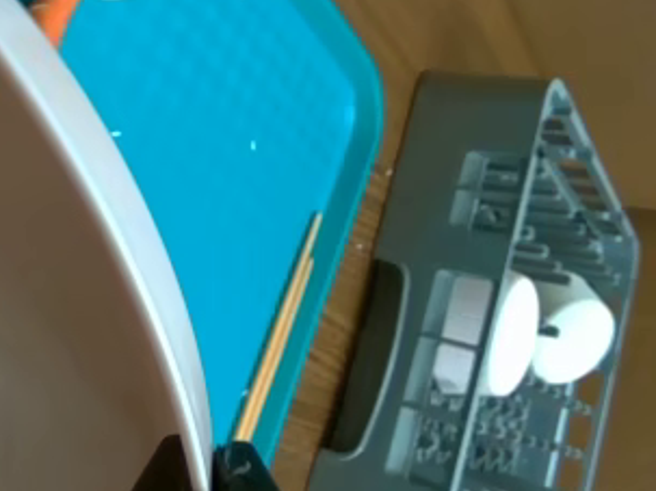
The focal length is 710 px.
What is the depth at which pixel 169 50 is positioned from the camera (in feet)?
1.131

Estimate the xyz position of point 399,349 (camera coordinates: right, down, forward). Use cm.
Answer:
(5.1, 7.7, 54.6)

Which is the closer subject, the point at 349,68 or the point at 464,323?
the point at 349,68

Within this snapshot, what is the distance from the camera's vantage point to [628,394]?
1.130m

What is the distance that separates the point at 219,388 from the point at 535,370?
429 millimetres

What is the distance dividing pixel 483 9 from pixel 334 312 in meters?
0.347

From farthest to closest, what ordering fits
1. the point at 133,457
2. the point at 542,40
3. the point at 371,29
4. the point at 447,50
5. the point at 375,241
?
1. the point at 542,40
2. the point at 447,50
3. the point at 375,241
4. the point at 371,29
5. the point at 133,457

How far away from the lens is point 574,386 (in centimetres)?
91.7

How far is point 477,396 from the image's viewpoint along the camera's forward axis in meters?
0.514

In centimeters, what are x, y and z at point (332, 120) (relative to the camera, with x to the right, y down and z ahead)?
(0.2, -8.6, 48.6)

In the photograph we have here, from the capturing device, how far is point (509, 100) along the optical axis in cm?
56.2

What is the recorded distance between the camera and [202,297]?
15.64 inches

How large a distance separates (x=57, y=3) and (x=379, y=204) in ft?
1.136

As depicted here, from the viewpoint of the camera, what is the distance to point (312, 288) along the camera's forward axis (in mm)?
487

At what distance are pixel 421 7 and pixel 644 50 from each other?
1.019 feet

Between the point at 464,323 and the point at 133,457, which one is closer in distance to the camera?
the point at 133,457

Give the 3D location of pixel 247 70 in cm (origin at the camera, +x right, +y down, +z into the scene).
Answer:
(-4.6, -10.1, 40.0)

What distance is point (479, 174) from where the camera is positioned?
21.92 inches

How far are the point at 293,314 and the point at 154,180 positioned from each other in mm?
159

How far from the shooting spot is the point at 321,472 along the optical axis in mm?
543

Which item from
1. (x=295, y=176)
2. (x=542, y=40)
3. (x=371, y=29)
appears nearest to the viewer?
(x=295, y=176)

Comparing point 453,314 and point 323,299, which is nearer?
point 323,299
